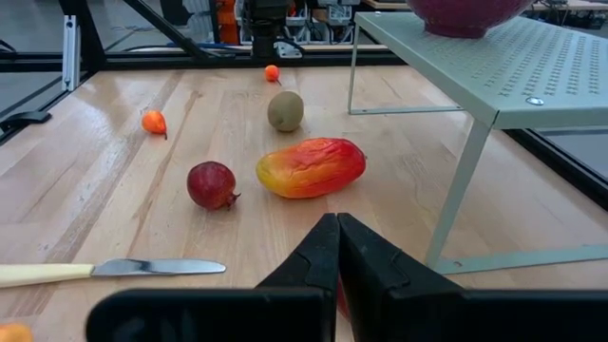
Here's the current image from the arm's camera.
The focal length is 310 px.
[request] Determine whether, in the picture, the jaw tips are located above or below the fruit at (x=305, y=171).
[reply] below
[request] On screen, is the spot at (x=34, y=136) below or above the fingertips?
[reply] above
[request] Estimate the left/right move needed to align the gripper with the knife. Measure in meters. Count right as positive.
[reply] -0.231
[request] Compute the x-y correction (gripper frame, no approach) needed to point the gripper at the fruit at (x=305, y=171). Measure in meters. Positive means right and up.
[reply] -0.012, -0.056
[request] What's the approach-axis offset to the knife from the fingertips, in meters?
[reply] 0.106
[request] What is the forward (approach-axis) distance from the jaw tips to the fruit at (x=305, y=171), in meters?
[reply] 0.202
